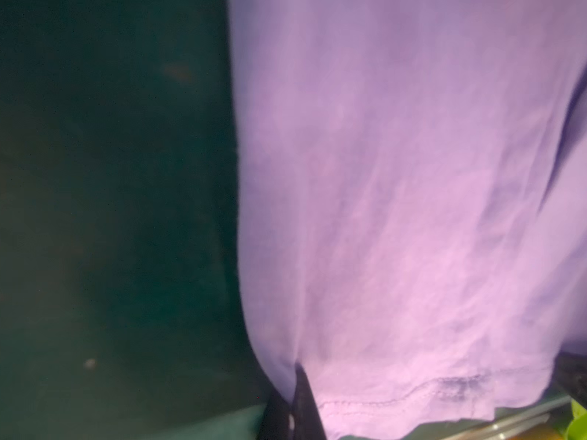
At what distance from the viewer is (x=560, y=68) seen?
76 mm

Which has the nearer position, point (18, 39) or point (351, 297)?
point (18, 39)

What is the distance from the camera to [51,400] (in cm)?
6.8

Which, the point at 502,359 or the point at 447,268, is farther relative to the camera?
the point at 502,359

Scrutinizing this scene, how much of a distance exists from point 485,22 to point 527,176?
53 mm

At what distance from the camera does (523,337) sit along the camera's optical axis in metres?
0.127

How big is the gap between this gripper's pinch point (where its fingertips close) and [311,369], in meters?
0.009

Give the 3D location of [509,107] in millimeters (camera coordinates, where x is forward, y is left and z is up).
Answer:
(76, -66, 32)

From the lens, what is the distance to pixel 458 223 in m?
0.087

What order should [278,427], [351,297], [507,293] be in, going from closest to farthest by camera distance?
[278,427]
[351,297]
[507,293]

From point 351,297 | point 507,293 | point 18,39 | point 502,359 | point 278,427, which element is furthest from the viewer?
point 502,359

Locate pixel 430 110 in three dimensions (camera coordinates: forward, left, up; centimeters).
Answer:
(6.8, -3.7, 2.8)

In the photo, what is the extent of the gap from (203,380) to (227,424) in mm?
27

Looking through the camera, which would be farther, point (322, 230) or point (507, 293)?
point (507, 293)

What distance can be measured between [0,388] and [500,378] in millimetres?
211

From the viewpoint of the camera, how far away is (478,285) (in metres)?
0.101

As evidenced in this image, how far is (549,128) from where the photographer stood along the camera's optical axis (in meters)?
0.083

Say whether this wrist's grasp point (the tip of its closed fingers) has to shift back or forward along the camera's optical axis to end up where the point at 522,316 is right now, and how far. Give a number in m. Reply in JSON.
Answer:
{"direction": "forward", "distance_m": 0.027}

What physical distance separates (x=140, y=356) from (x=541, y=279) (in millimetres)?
165

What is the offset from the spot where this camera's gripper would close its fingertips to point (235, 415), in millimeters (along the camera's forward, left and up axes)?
(1, 21, -19)

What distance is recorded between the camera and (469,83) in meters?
0.069

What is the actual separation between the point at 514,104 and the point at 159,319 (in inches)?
4.77

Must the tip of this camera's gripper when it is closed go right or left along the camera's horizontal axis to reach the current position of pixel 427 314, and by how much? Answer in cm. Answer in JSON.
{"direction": "right", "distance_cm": 5.6}

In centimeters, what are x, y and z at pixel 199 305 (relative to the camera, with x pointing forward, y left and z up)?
(7.2, 2.8, -2.4)

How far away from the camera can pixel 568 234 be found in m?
0.106

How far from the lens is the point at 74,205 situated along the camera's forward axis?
5.2cm

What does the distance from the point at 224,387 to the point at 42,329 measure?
5.5 cm
